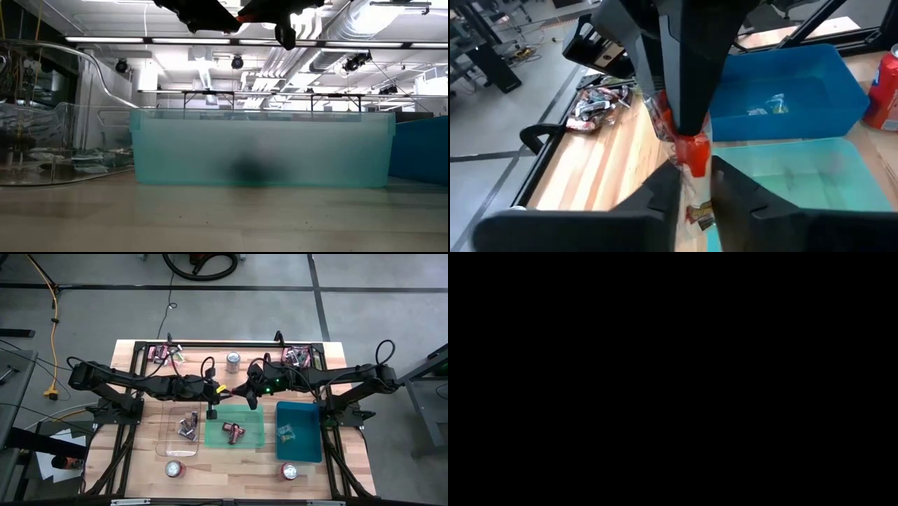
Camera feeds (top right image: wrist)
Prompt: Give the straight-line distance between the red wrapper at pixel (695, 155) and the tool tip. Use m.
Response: roughly 0.018 metres

